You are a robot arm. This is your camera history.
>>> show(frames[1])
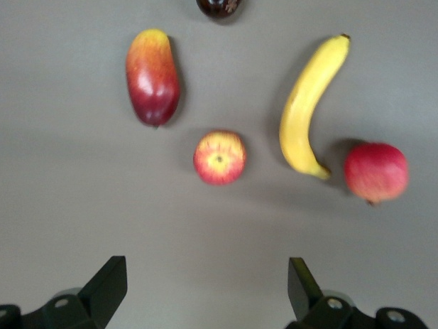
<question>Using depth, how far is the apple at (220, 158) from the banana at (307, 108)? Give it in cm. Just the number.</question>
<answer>12.8</answer>
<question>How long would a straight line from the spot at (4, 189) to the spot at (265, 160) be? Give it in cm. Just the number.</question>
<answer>42.7</answer>
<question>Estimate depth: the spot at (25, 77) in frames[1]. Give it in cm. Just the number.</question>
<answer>40.6</answer>
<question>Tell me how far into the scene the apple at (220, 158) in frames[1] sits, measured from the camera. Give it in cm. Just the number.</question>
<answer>35.1</answer>
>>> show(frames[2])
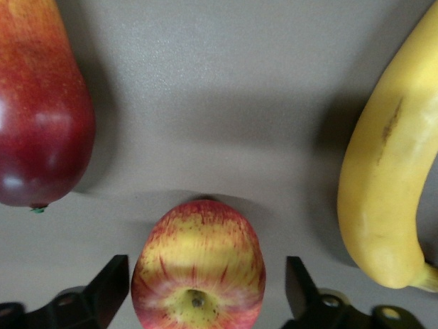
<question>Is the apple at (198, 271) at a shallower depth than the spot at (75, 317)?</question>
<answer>Nope</answer>
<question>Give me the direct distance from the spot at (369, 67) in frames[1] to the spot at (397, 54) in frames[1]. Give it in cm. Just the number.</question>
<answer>3.9</answer>
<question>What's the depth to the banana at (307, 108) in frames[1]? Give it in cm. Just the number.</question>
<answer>35.2</answer>
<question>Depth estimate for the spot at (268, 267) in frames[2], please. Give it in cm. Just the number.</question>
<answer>19.4</answer>
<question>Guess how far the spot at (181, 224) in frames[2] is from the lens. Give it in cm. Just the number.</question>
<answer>13.9</answer>
